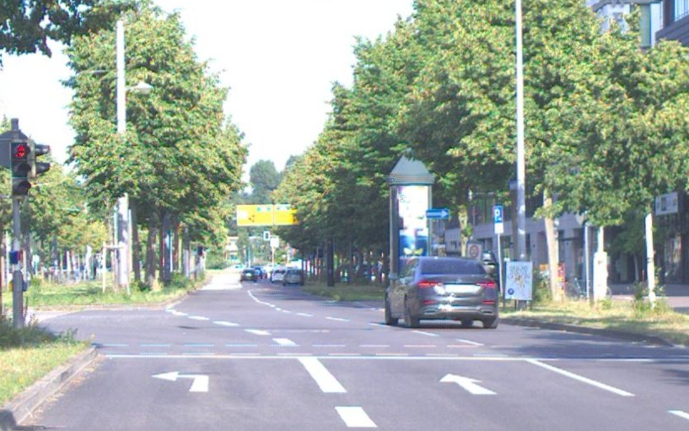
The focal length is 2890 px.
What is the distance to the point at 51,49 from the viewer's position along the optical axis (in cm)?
4192

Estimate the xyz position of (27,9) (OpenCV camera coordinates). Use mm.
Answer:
(-4127, -2657, 37559)

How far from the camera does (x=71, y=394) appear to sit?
28.0m

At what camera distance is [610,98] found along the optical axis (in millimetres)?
67333

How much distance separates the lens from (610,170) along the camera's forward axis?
66.9 m

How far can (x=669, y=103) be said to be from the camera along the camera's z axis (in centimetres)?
5890

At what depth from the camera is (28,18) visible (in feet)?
123

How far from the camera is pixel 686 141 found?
58.2 metres

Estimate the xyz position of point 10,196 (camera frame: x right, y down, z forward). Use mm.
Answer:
(-4642, -272, 40109)

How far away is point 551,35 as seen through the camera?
75.7 m

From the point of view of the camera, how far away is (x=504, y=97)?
74.9 meters
